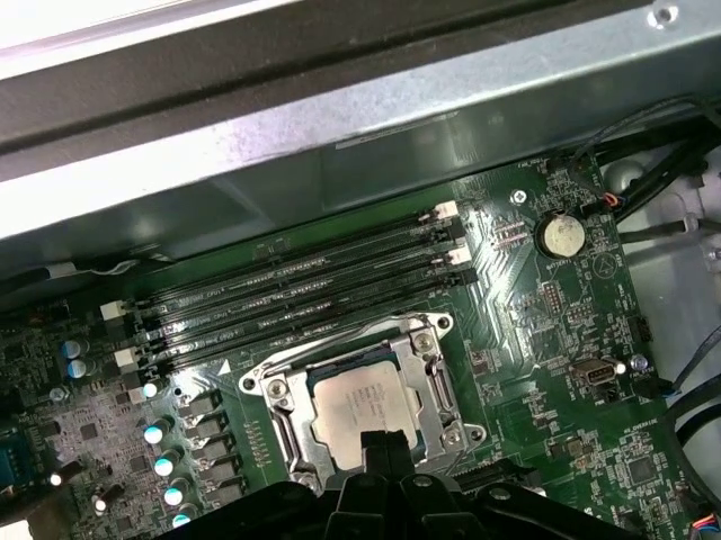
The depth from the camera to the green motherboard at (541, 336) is 21.4 centimetres.
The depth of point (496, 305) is 21.2 centimetres.
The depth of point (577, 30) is 6.0 centimetres.
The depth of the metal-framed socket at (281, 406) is 20.3 centimetres.
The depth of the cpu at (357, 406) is 20.0 centimetres.
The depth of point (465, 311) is 21.1 centimetres.
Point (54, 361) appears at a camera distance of 19.9 centimetres.
